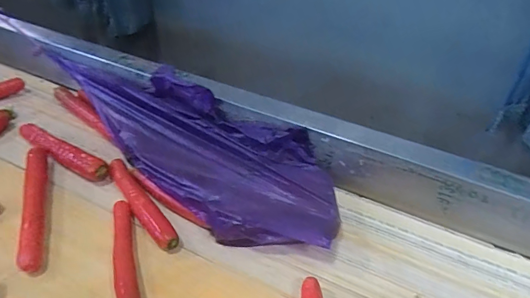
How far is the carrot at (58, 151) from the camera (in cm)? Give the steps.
Edge pixels: (19, 130), (107, 176)
Actual span: about 20.5 cm
Span in the image = sqrt((107 - 19)^2 + (176 - 130)^2) = 99 px
Focal length: about 390 px
Distance = focal length * actual span / span in the image = 390 * 20.5 / 99 = 80.8 cm
